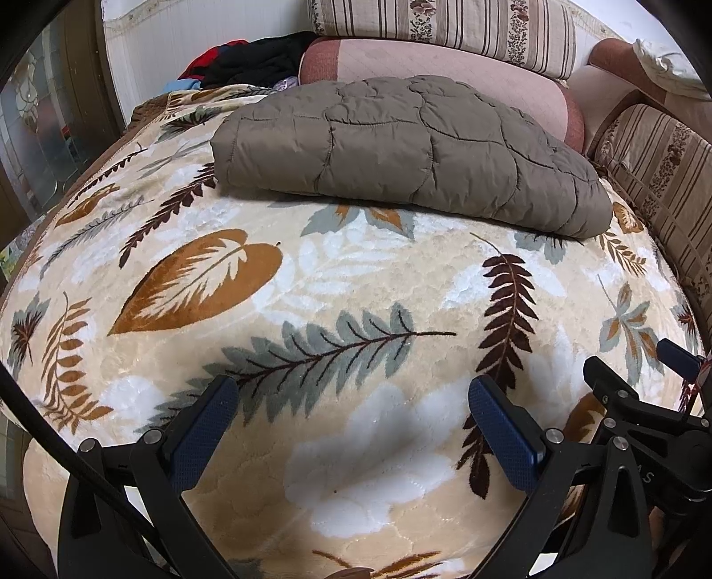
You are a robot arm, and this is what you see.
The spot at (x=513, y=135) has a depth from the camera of 23 centimetres.
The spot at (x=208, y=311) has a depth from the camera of 20 centimetres.
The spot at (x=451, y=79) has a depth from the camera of 33 centimetres.
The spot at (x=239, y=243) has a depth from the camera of 25 centimetres.
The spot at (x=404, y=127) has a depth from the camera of 22 centimetres.
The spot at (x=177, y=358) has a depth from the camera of 17 centimetres.
